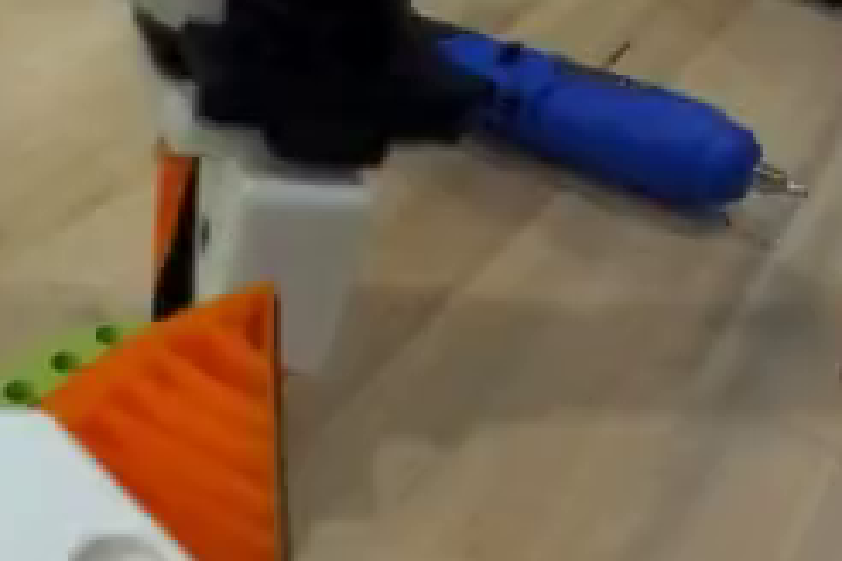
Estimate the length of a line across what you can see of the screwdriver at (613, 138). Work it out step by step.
Physical span: about 4.5 cm
Opposite edges: (600, 179), (632, 81)
Span in the image = sqrt((632 - 600)^2 + (179 - 81)^2) = 103 px
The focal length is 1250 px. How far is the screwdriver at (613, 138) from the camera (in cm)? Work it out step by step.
Distance from the camera = focal length * physical span / span in the image = 1250 * 4.5 / 103 = 54.6 cm
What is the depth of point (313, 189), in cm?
27.8
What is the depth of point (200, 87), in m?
0.270
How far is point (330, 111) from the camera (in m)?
0.271
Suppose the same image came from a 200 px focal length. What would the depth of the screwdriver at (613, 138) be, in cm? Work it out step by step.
Distance from the camera = focal length * physical span / span in the image = 200 * 4.5 / 103 = 8.7 cm
